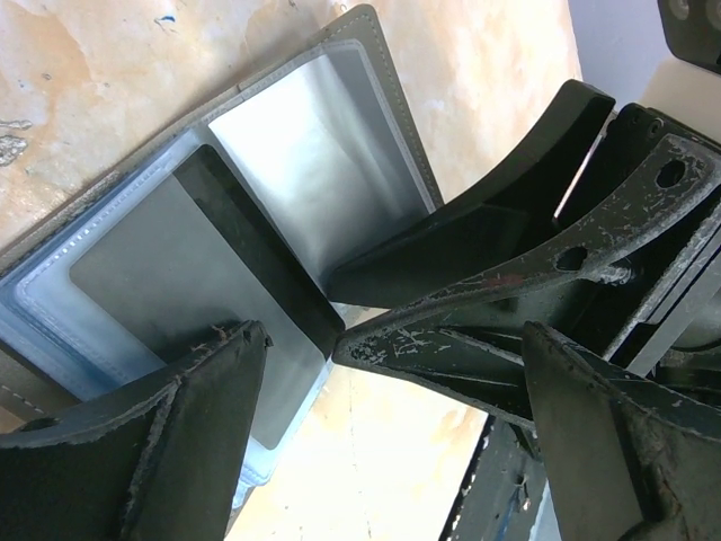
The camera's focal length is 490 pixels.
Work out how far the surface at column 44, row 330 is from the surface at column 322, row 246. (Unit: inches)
3.6
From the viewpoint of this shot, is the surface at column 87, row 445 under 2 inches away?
no
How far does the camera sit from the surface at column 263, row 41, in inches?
6.7
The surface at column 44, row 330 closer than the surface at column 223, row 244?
yes
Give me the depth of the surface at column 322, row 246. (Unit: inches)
7.1
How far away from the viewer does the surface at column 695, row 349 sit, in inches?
6.8
